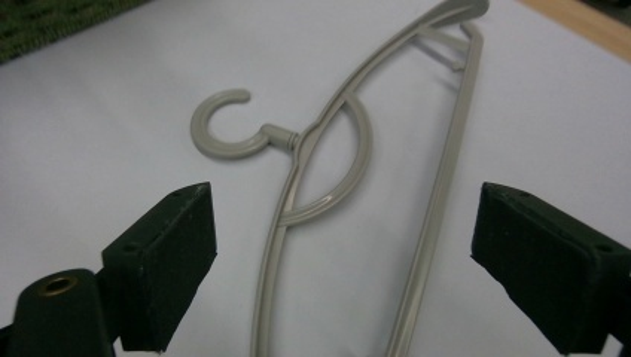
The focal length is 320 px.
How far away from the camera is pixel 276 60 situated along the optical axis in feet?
0.903

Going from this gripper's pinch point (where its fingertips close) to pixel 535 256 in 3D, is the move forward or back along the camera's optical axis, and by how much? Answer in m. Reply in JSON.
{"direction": "back", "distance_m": 0.035}

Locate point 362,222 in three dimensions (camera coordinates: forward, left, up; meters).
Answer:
(0.211, -0.031, -0.029)

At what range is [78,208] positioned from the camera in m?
0.206

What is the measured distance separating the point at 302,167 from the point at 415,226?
3.34 inches

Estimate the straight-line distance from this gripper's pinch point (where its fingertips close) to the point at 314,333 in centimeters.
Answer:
10.5

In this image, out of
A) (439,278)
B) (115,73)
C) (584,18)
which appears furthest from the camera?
(584,18)

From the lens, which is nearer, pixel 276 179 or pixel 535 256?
pixel 535 256

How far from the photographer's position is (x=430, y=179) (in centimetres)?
22.9

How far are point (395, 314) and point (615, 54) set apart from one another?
0.348 m

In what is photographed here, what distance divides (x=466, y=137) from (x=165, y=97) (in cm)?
23.4

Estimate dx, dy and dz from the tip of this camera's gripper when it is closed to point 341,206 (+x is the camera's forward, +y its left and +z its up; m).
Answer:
(0.104, -0.009, -0.012)

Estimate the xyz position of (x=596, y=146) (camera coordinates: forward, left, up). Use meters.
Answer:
(0.249, -0.219, 0.025)

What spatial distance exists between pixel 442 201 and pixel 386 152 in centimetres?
5.2

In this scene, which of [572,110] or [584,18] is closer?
[572,110]

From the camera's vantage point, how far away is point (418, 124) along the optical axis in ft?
0.822

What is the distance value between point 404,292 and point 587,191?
0.521 feet

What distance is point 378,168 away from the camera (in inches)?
9.08

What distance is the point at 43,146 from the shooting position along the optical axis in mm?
226

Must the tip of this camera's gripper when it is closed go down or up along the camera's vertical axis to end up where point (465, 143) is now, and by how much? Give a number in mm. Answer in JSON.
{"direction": "up", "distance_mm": 33}

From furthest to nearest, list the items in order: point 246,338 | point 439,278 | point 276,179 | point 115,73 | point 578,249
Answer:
point 115,73
point 276,179
point 439,278
point 246,338
point 578,249

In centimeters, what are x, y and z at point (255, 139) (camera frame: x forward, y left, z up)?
(23.0, 4.2, 2.8)

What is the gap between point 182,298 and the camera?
0.076 meters

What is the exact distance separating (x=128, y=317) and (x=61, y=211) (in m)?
0.187

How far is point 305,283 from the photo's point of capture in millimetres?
192

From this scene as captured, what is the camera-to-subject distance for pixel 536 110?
0.263 m

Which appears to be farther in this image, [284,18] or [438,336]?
[284,18]
